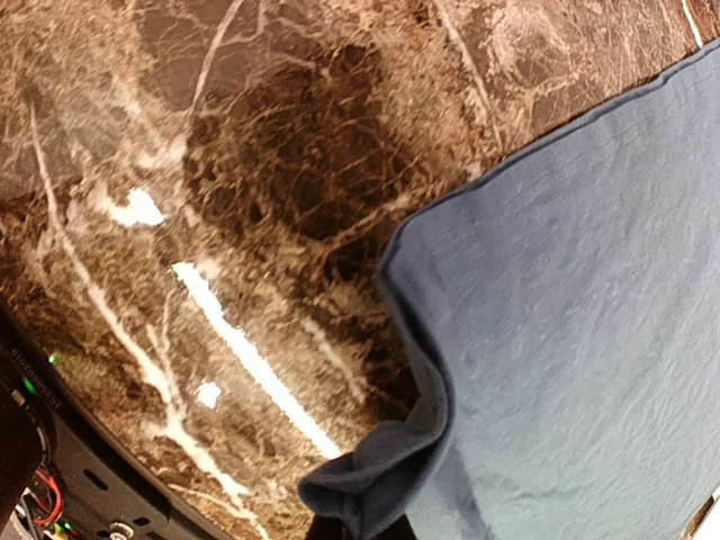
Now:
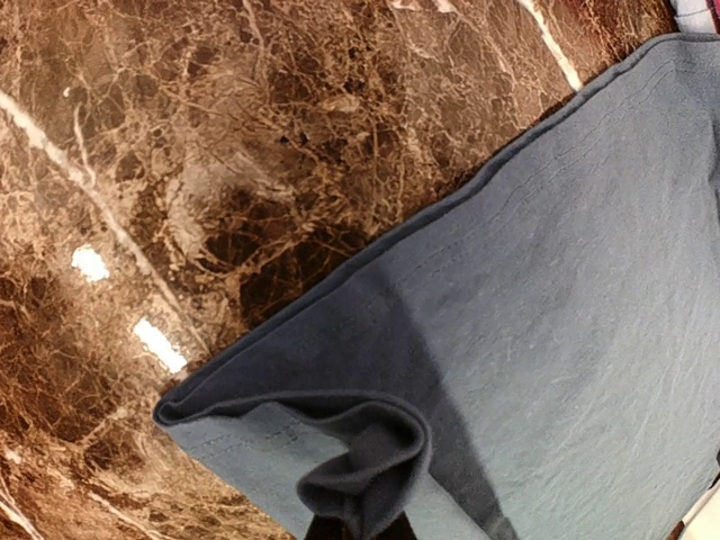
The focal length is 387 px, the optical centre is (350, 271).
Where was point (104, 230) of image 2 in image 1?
[438, 25]
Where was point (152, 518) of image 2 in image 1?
[370, 356]
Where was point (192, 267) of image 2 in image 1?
[504, 76]
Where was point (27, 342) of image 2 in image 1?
[314, 108]
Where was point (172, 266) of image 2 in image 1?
[490, 70]
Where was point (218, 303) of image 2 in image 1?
[517, 110]
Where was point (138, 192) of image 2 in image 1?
[472, 8]
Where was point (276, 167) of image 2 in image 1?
[560, 29]
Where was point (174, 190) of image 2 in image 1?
[499, 17]
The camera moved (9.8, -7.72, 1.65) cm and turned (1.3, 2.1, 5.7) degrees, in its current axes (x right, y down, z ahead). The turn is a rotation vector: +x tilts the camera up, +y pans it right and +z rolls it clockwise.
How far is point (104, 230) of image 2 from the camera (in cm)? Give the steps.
Same point in image 1: (438, 25)
Lens distortion: too large to triangulate
Depth by eye ≈ 10.6 cm
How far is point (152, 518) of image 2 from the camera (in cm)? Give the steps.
Same point in image 1: (370, 356)
Lens distortion: too large to triangulate
Depth by eye ≈ 13.7 cm
